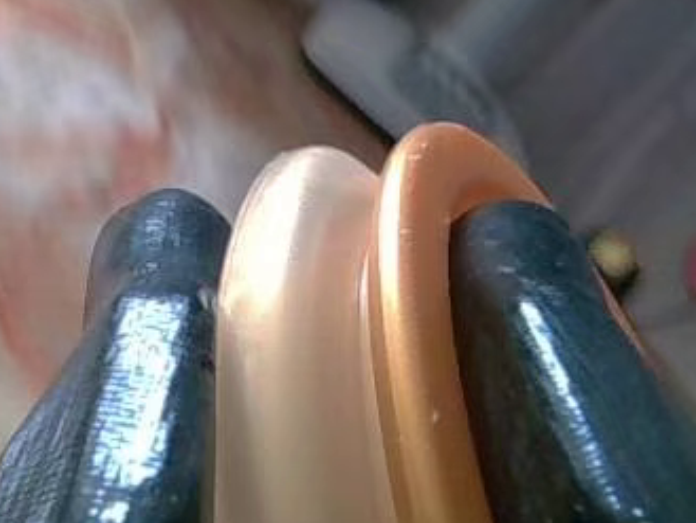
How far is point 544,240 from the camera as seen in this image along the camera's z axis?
3.32 inches

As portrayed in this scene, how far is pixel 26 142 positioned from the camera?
12.38 inches

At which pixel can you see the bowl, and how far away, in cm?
(403, 403), 7.4 cm

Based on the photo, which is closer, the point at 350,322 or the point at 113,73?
the point at 350,322

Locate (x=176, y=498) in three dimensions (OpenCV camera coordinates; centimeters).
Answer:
(-1.2, 1.7, 6.2)

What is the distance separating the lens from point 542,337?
7.2cm

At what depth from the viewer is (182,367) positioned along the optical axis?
71 millimetres

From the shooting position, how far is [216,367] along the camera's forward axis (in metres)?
0.08

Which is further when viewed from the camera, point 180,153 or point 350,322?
point 180,153

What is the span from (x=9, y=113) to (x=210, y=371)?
28.1 centimetres

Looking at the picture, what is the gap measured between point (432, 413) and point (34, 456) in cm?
3.2

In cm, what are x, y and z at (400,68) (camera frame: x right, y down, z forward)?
(3.9, -14.7, 65.4)

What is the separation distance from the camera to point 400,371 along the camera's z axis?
0.08m

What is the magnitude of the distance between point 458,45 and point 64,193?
1.675ft

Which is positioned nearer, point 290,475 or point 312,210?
point 290,475

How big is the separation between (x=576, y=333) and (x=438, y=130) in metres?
0.04

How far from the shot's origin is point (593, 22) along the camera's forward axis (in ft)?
2.85

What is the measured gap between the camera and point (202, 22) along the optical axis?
556 mm
